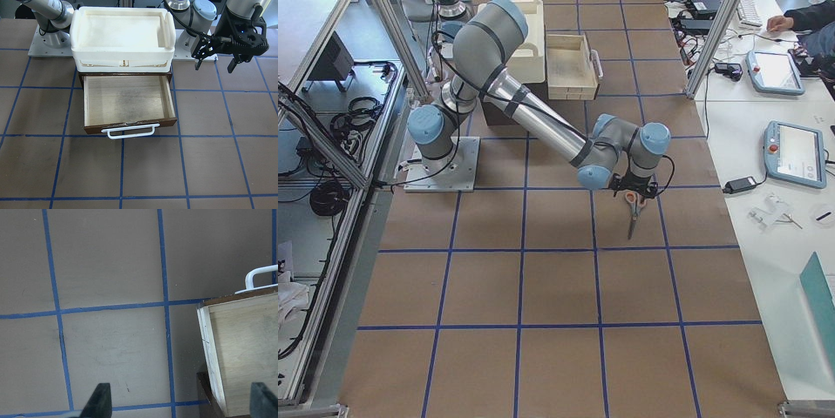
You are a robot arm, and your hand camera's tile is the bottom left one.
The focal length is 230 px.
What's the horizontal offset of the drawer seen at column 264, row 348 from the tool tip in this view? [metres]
Right 0.159 metres.
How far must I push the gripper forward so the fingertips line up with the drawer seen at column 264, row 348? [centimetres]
24.9 centimetres.
